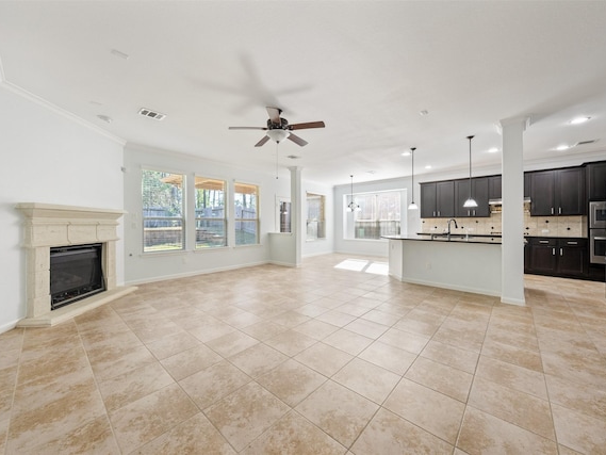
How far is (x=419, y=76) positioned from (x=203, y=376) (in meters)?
3.68

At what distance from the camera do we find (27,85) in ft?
9.46

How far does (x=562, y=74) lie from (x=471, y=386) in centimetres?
334

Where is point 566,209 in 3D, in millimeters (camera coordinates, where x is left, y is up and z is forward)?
(-6001, 418, 5858)

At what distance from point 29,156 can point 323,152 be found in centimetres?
483

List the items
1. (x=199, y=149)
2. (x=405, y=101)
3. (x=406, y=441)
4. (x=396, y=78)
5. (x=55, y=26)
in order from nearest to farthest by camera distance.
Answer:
(x=406, y=441)
(x=55, y=26)
(x=396, y=78)
(x=405, y=101)
(x=199, y=149)

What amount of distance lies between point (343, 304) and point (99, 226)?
427 cm

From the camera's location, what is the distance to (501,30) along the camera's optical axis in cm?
212

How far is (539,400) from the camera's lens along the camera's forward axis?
188cm

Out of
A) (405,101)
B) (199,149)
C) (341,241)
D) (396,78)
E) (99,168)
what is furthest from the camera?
(341,241)

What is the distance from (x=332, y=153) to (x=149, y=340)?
4904 millimetres

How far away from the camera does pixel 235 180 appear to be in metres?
6.90

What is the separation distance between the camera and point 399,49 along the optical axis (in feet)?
7.66

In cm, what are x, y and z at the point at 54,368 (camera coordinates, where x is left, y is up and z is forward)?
(226, -127, 221)

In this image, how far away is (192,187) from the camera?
19.4 feet

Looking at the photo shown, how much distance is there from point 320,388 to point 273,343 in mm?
849

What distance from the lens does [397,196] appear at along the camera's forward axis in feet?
29.5

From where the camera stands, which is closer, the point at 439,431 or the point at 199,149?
the point at 439,431

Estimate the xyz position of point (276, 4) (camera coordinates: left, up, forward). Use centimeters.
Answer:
(20, 165, 185)

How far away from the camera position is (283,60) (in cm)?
245

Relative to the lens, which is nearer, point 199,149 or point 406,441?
point 406,441

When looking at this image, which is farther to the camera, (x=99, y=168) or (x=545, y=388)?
(x=99, y=168)

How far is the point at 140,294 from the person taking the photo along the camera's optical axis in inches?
174
